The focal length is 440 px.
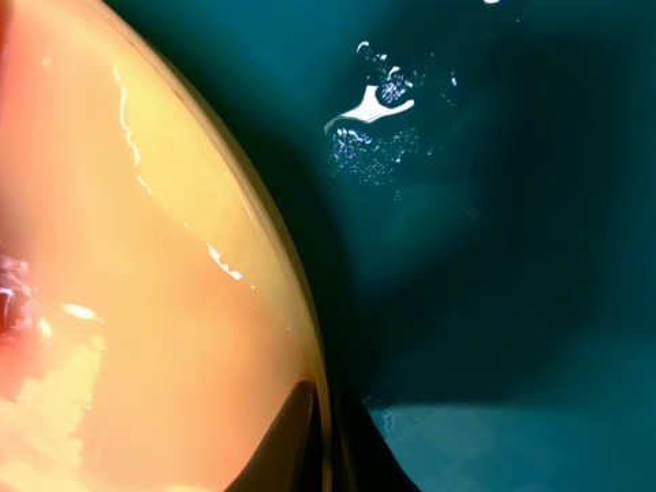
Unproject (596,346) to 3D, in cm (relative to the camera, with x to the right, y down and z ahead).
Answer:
(5.1, 1.9, 8.4)

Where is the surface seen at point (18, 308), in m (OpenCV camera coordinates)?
(-0.081, 0.016, 0.114)

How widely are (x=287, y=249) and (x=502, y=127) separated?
1.82 inches

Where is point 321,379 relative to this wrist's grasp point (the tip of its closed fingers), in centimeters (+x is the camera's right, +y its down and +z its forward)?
(0.0, -0.5, 0.2)

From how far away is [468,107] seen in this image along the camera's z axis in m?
0.07

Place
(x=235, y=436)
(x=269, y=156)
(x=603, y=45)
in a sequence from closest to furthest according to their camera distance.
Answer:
(x=603, y=45) → (x=269, y=156) → (x=235, y=436)

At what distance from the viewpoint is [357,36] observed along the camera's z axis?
0.07 metres

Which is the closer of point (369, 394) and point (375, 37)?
point (375, 37)

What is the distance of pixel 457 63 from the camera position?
73 mm

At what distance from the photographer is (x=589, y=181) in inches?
2.93

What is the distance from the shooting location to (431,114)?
0.08 meters

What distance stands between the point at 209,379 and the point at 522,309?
0.236ft

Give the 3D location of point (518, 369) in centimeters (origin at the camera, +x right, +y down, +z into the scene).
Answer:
(3.9, 2.5, 9.0)

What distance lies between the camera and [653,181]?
72 mm

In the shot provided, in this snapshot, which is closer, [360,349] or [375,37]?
[375,37]

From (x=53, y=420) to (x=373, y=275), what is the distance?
103mm

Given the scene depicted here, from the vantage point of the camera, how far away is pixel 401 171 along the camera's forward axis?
0.269 ft

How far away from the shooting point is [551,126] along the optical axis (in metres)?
0.07

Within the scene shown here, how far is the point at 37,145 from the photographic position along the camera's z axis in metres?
0.10

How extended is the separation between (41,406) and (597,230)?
14.4 centimetres

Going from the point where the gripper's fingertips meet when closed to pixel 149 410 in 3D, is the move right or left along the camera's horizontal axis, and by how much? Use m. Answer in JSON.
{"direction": "left", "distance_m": 0.045}

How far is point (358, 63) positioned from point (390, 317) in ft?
0.17

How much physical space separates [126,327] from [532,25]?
0.10m

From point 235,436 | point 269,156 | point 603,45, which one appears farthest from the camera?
point 235,436

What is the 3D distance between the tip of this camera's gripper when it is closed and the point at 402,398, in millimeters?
19

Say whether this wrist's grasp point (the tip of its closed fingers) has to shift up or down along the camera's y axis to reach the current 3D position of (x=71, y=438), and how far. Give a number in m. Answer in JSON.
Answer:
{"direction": "down", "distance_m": 0.020}
